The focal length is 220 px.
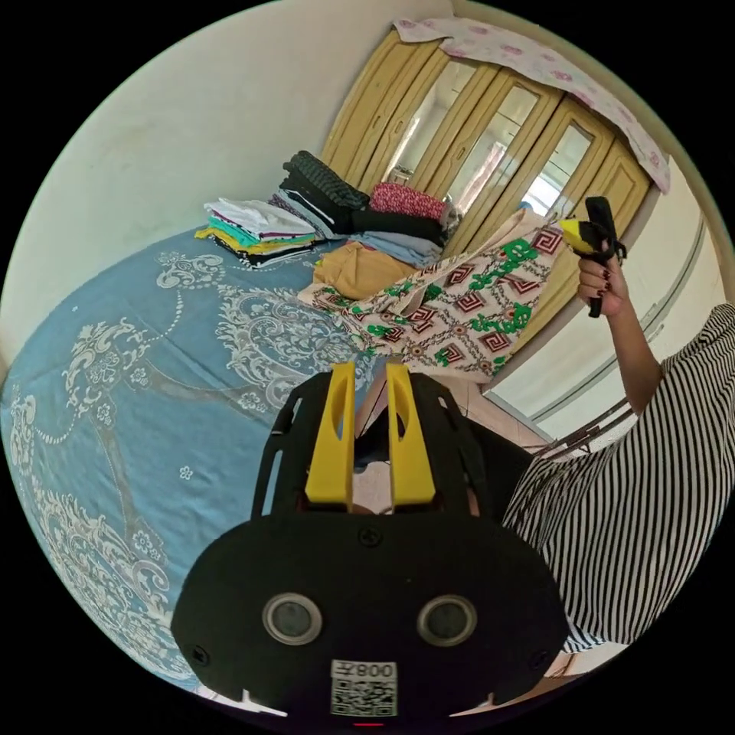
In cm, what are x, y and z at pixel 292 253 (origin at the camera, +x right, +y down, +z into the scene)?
(-35.3, -55.0, 84.7)

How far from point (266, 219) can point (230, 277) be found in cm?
26.8

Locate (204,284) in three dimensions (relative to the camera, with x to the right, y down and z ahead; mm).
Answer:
(-575, -314, 572)

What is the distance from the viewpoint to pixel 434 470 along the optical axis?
0.069 m

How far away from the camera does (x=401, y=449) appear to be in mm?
76

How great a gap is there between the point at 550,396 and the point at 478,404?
2.512ft

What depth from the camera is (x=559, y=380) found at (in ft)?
4.864

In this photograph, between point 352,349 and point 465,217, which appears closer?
point 352,349

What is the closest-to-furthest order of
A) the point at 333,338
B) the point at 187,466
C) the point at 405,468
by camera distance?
the point at 405,468
the point at 187,466
the point at 333,338

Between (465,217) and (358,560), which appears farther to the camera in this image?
(465,217)

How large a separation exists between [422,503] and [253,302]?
2.416ft

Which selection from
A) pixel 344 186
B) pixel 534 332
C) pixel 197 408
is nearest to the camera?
pixel 197 408

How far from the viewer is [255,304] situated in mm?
614

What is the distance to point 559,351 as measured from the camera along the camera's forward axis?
1.310 metres

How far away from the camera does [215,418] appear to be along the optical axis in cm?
38.8

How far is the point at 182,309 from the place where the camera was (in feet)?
1.594

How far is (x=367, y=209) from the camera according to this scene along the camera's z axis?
3.272 ft

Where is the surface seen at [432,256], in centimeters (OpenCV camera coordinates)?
(33.3, -63.4, 102.3)

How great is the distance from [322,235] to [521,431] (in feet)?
8.044

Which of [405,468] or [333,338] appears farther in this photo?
[333,338]

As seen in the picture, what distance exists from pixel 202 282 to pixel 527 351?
2.124 metres

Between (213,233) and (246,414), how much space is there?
0.851 metres

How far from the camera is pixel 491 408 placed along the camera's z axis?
192.6cm
